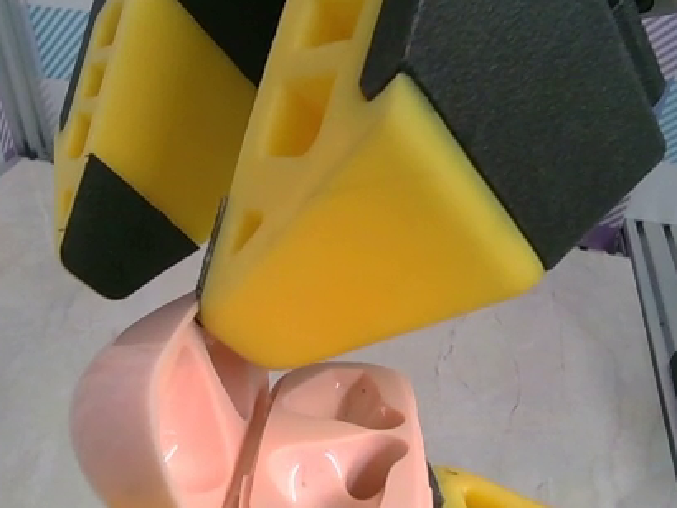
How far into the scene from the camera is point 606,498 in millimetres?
449

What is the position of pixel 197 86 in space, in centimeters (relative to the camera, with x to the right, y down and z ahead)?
(-2.9, -3.4, 13.2)

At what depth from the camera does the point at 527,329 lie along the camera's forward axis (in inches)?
23.00

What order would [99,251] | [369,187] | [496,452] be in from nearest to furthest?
[369,187] < [99,251] < [496,452]

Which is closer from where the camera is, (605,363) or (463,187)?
(463,187)

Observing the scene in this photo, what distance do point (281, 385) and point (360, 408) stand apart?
0.039 feet

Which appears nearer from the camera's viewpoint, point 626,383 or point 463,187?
point 463,187

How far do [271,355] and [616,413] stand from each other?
0.499 meters

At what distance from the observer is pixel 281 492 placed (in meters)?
0.067

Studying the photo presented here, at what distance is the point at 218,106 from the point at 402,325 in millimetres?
75

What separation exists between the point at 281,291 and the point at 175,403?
0.060 feet

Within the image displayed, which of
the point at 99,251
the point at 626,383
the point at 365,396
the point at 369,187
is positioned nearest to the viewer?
the point at 369,187

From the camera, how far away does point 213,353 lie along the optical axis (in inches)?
3.10

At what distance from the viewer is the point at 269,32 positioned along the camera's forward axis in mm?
142

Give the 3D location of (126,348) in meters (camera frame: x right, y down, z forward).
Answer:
(-0.022, 0.010, 0.068)

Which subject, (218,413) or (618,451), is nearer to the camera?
(218,413)

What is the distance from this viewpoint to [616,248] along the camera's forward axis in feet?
2.410

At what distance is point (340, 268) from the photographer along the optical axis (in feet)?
0.240

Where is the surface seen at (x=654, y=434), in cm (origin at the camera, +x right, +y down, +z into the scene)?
(24.4, 14.0, 49.5)

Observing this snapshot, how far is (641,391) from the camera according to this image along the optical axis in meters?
0.529

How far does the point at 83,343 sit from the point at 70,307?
5.2 cm

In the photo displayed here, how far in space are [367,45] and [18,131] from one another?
0.865 meters

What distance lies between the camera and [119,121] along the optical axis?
12.3 centimetres
